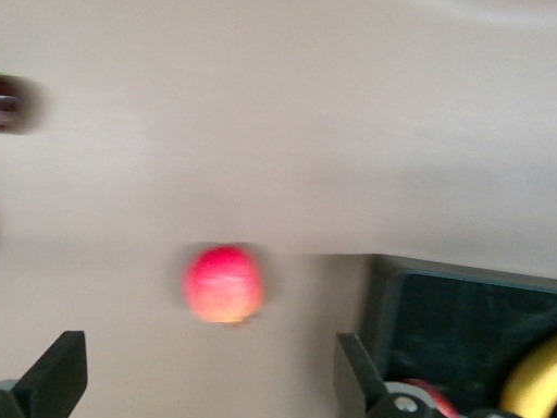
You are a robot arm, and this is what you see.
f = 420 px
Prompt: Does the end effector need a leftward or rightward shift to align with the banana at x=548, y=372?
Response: Pretty sure it's right.

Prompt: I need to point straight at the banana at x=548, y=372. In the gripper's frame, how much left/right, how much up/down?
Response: Shift 13 in right and 6 in down.

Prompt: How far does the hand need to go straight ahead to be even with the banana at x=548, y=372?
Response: 10 in along the approach axis.

